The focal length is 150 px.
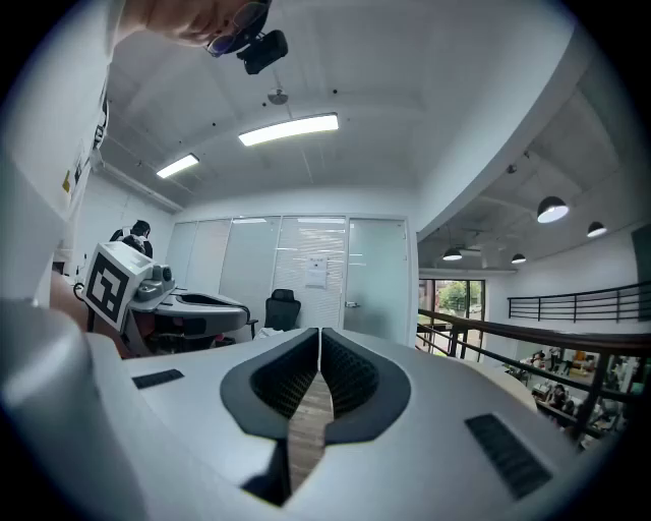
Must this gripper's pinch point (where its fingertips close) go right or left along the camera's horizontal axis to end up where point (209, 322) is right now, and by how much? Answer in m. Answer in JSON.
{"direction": "left", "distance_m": 0.122}

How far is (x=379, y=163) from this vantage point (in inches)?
97.89

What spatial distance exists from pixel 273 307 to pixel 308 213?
1.596 m

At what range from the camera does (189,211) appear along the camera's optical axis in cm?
326.2

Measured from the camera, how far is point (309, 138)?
7.650ft

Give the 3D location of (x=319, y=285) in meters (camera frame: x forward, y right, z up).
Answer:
(2.262, -0.049, -0.411)

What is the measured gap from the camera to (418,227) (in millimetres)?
2130

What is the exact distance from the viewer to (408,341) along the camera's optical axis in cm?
184.9

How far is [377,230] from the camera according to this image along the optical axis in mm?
2291

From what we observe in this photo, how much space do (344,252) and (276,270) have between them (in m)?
1.119

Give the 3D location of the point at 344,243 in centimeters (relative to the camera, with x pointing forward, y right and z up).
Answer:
(232.4, 32.1, 21.4)

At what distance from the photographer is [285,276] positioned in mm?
2380

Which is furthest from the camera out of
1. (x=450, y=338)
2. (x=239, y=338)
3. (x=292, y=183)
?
(x=292, y=183)

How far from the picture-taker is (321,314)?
2175 mm

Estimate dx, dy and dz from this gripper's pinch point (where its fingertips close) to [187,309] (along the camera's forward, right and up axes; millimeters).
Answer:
(22, -138, -3)

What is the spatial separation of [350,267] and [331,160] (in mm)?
2082

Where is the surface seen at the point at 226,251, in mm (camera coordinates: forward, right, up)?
(2684, -1863, 114)

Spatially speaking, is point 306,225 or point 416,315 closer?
point 416,315

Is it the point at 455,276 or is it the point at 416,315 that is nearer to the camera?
the point at 416,315

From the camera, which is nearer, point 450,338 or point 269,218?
point 450,338

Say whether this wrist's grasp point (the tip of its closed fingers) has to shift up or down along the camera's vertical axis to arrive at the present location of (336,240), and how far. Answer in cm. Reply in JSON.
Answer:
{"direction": "up", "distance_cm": 31.7}

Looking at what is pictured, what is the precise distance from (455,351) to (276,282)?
249.7 cm

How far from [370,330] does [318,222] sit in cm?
182.9

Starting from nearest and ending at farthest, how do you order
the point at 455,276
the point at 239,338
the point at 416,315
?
1. the point at 416,315
2. the point at 239,338
3. the point at 455,276

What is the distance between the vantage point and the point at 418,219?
2157 mm

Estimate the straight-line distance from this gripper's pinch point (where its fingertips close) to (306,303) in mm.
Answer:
2239

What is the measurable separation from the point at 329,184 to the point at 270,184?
3.952ft
